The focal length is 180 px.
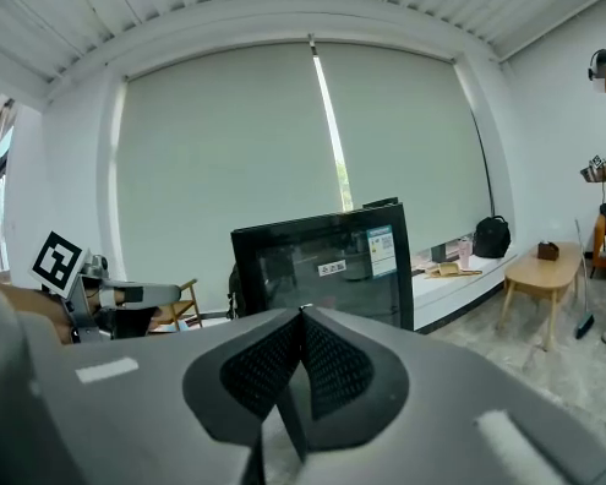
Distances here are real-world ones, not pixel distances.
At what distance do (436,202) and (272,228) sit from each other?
154.6 cm

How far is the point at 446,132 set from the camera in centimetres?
126.0

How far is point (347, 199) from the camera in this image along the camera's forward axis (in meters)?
1.244

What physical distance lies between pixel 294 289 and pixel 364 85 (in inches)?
64.88

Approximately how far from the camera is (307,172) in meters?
1.201

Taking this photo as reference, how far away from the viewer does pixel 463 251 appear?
4.176 feet

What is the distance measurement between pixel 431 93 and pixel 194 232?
7.779ft

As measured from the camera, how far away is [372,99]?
1.169m

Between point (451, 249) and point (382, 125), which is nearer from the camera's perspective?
point (382, 125)

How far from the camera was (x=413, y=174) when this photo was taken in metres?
1.270

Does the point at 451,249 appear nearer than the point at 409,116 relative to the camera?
No

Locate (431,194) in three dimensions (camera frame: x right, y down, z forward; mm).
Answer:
(1058, -373, 1306)

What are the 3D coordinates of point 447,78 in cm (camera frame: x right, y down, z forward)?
(154.6, -166.4, 119.7)

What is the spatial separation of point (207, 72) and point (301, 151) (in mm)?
1043

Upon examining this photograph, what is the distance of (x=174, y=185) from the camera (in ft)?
3.640

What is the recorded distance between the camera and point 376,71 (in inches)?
44.77

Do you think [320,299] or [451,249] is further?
[451,249]

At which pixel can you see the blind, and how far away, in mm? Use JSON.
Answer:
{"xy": [283, 173], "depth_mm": 1184}
